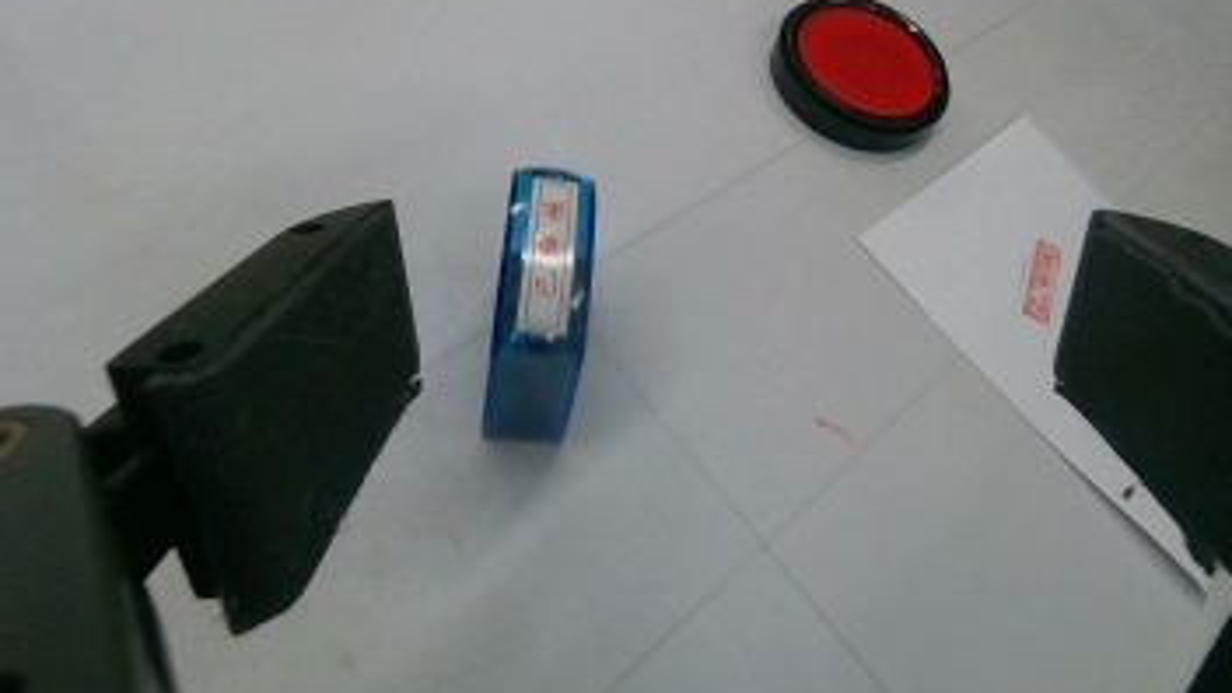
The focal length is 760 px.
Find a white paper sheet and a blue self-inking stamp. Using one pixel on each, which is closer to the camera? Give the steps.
White paper sheet: at (978, 246), depth ≈ 26.7 cm
Blue self-inking stamp: at (544, 288), depth ≈ 16.6 cm
Compare the depths: 16.6 < 26.7
Closer: blue self-inking stamp
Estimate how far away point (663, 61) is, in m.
0.272
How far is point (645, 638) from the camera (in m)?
0.179
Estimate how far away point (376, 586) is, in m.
0.170
